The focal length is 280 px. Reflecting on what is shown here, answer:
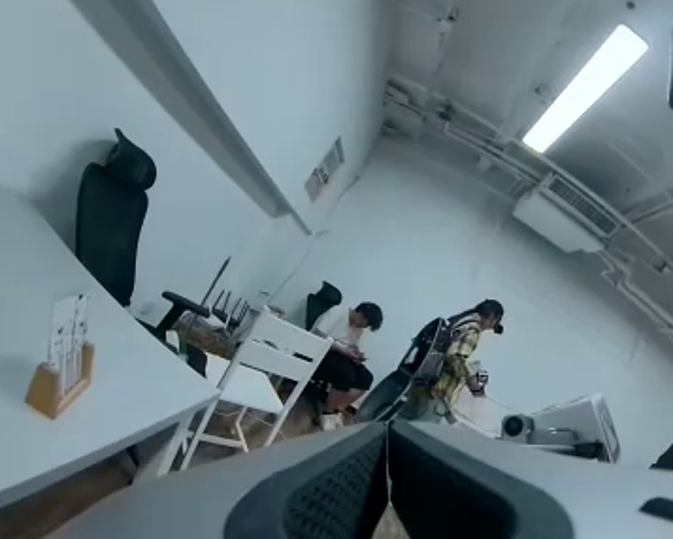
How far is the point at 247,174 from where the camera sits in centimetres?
174.3

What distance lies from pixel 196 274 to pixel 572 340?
3553mm

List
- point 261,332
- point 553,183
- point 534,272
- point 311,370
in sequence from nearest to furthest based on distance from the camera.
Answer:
point 261,332
point 311,370
point 553,183
point 534,272

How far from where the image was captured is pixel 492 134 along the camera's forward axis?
7.360 feet

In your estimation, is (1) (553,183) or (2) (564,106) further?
(1) (553,183)

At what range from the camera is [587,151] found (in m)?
1.764

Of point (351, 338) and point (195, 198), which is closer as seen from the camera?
point (195, 198)

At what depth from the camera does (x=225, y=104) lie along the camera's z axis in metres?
1.148

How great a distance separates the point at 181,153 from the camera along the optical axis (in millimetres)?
1245

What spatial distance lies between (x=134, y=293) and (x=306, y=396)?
1.680m

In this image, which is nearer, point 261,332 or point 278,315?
point 261,332

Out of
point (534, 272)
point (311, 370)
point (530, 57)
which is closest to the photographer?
point (311, 370)

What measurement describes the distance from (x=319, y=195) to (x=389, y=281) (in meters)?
1.035

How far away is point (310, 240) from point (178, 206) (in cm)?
154.9

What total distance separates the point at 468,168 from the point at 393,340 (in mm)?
1998

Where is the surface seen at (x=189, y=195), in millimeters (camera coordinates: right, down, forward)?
(-762, -386, 1425)

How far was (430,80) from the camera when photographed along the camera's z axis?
2.057 metres

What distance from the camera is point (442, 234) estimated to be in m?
2.728

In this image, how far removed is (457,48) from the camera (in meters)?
1.722

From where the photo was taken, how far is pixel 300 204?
7.484ft

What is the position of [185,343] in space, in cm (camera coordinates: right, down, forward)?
(-61.8, 29.0, 110.0)

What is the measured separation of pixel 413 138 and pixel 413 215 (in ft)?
2.788

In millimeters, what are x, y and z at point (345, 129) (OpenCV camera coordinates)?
(51, -1132, 2205)
